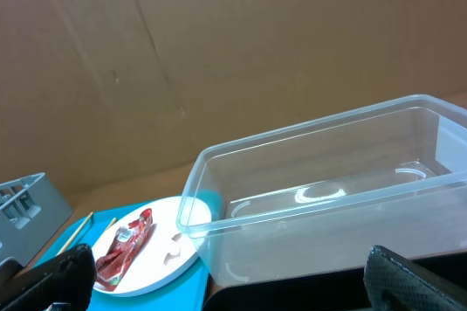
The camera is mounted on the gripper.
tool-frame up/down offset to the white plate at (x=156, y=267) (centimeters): 21.4 down
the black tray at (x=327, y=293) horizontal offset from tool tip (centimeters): 8.7 right
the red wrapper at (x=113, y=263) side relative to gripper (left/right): left
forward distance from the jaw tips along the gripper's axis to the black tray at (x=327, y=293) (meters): 0.104
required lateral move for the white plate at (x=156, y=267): left
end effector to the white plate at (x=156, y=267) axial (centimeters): 20.1
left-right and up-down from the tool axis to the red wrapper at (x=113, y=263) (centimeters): 15.6 left, 21.8 down
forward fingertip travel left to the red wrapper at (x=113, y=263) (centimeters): 21.2
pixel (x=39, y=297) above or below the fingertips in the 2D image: below
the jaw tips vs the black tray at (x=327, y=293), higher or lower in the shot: higher
